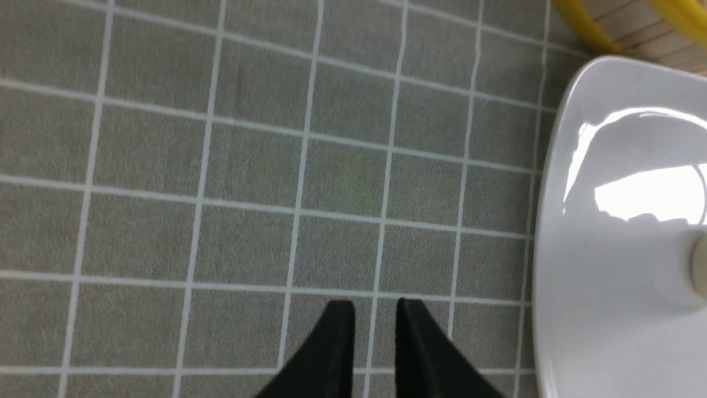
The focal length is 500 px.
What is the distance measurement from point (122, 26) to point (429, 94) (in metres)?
0.160

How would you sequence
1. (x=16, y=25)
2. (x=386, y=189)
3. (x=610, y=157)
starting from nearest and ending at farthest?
(x=16, y=25)
(x=386, y=189)
(x=610, y=157)

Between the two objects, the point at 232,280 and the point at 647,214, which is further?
the point at 647,214

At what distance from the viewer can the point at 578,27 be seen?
1.026 feet

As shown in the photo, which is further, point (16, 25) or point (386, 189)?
point (386, 189)

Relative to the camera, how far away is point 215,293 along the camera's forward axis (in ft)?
0.790

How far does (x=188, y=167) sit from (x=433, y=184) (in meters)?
0.132

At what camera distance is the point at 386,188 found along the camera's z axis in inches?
10.76

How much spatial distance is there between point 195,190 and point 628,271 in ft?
0.882

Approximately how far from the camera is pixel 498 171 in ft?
0.976

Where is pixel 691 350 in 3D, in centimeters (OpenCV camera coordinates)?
(22.7, 9.8, 33.8)

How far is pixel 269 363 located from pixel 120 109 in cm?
14.0

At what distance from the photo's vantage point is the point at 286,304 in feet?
0.828

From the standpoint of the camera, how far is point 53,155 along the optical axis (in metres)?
0.220

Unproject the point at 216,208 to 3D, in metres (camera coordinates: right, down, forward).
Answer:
(-0.068, 0.002, 0.242)

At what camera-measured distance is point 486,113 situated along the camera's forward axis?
0.296 metres

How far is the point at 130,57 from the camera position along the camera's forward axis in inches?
9.12

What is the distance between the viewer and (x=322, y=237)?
0.260m

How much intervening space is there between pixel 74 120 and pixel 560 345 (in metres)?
0.286

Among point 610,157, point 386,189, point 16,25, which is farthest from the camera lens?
point 610,157

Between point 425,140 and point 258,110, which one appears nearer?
point 258,110

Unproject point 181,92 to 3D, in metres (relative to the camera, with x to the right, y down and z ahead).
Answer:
(-0.083, -0.054, 0.239)

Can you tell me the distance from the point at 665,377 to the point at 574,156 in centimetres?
16.1
